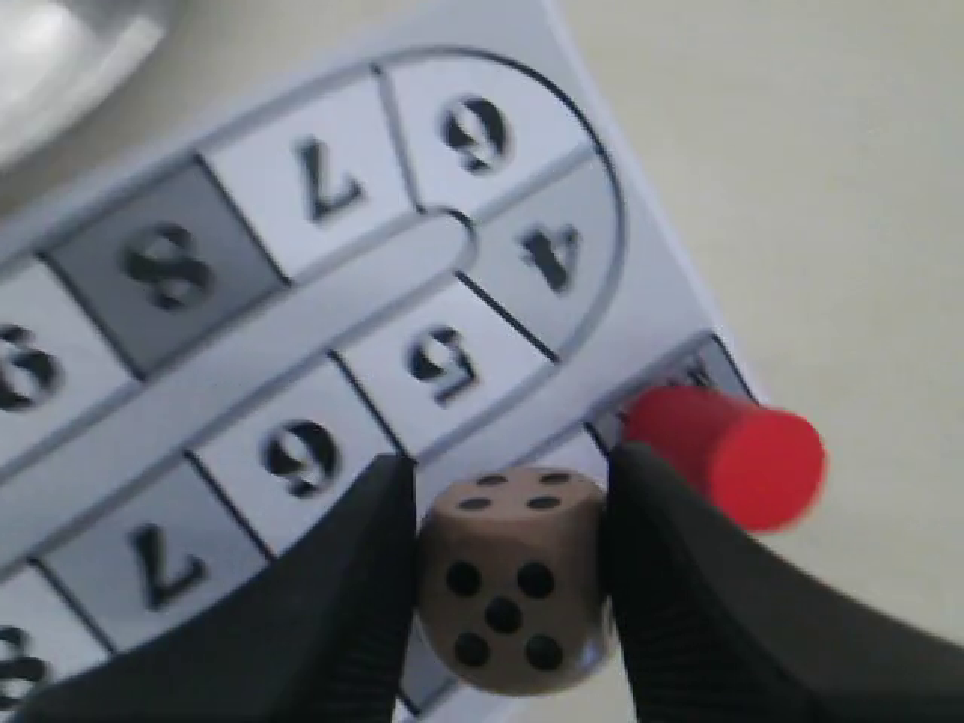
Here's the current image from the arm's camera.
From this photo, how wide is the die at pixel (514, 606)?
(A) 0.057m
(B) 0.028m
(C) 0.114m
B
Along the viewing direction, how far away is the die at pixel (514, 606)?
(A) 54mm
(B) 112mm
B
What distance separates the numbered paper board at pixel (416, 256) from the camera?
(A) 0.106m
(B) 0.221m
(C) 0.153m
B
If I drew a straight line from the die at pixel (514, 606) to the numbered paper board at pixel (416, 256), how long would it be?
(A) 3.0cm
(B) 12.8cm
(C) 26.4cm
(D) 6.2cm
B
